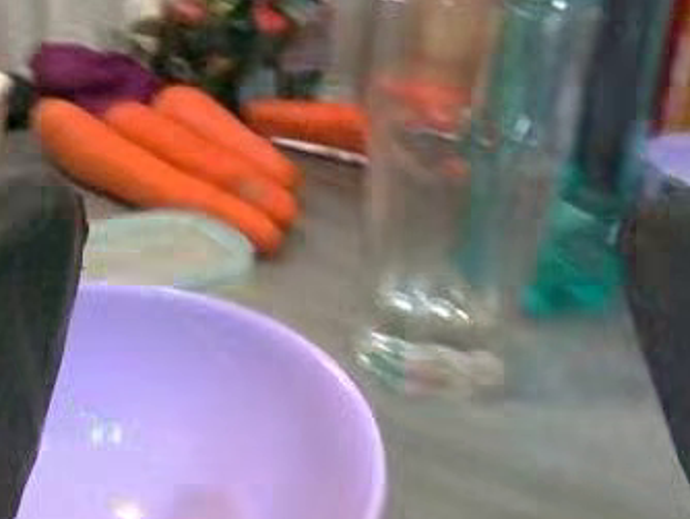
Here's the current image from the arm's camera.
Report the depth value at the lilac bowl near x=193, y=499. Roughly 225 millimeters.
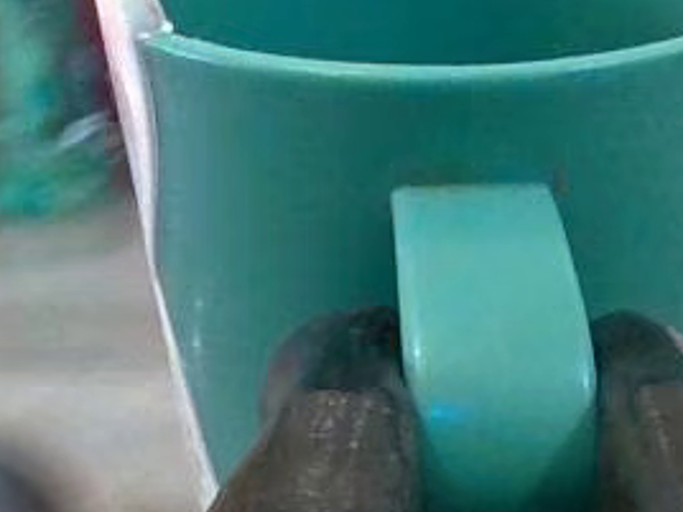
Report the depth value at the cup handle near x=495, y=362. Roughly 77 millimeters.
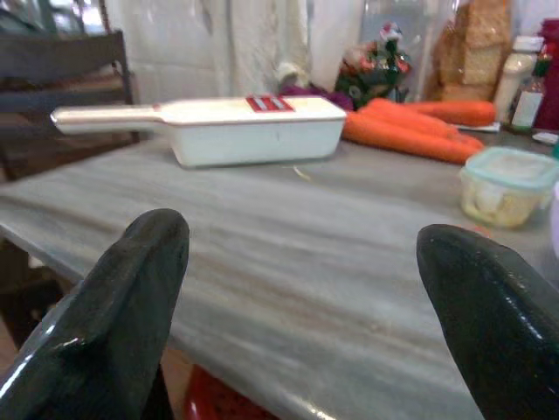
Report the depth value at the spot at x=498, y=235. Roughly 289 millimeters.
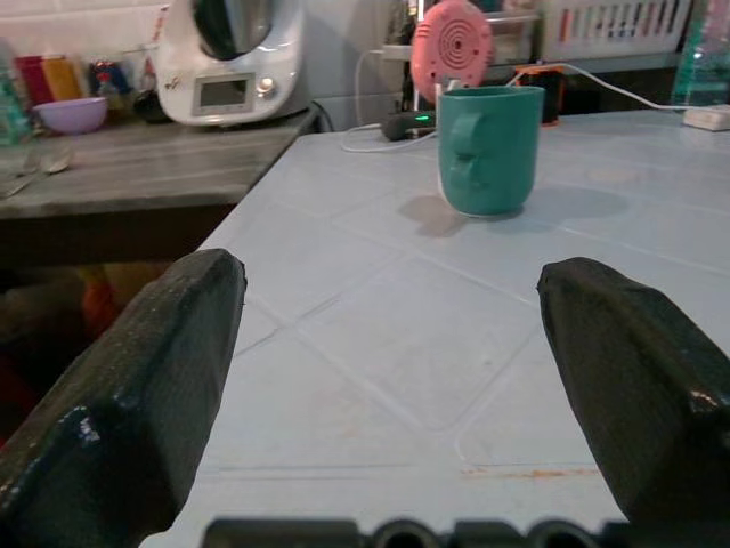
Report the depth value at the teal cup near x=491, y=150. Roughly 348 millimeters.
